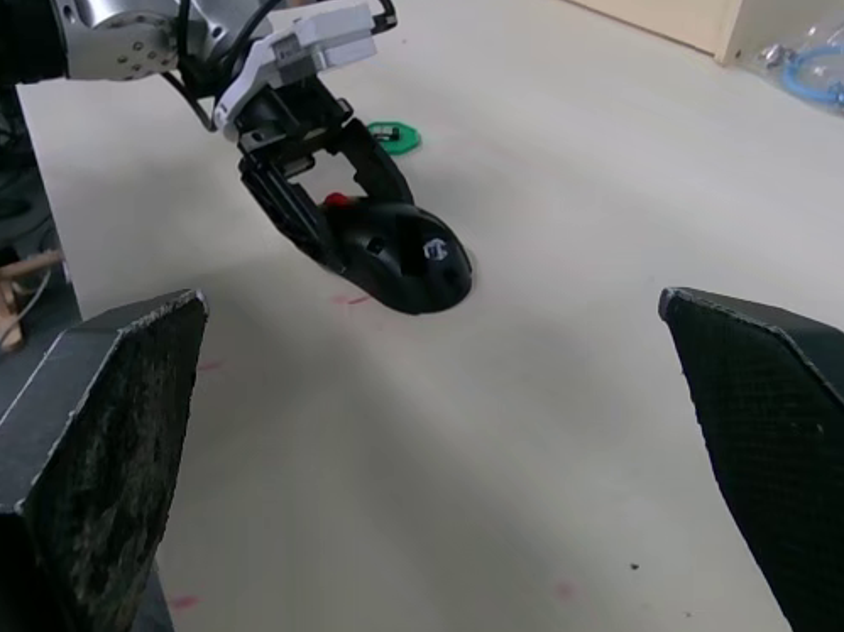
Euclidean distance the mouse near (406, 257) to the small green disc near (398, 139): 16.5 cm
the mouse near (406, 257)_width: 6.9 cm
